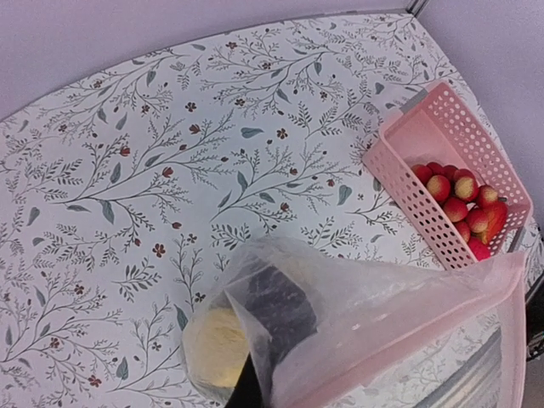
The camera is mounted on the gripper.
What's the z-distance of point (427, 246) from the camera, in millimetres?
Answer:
405 mm.
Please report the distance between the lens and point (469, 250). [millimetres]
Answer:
321 mm.
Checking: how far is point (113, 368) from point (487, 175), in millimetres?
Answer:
668 mm.
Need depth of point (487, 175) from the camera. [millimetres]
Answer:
425 mm.
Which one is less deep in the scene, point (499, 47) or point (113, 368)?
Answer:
Point (113, 368).
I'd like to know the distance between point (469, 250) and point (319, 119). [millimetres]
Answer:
294 mm.
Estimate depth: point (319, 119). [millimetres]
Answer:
434 mm.
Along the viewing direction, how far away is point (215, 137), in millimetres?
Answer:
400 mm.
